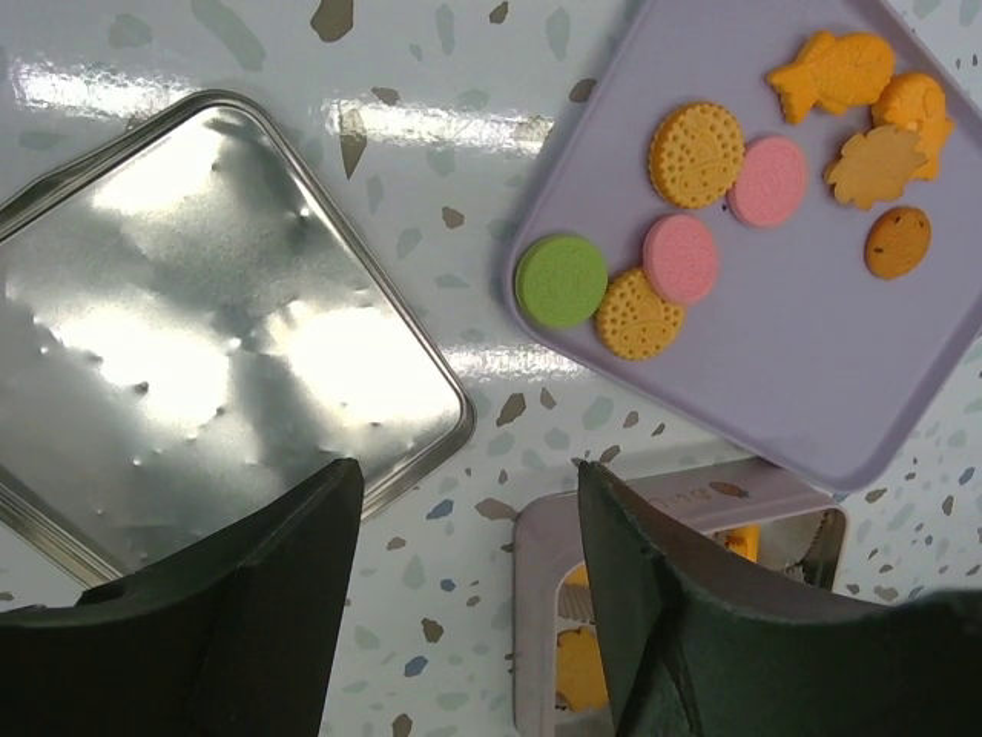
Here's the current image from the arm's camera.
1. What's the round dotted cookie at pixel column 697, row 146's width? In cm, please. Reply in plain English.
Side to side, the width of the round dotted cookie at pixel column 697, row 146 is about 5.0 cm.
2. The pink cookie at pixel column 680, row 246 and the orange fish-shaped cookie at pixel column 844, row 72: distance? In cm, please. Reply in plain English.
The straight-line distance between the pink cookie at pixel column 680, row 246 and the orange fish-shaped cookie at pixel column 844, row 72 is 11.4 cm.
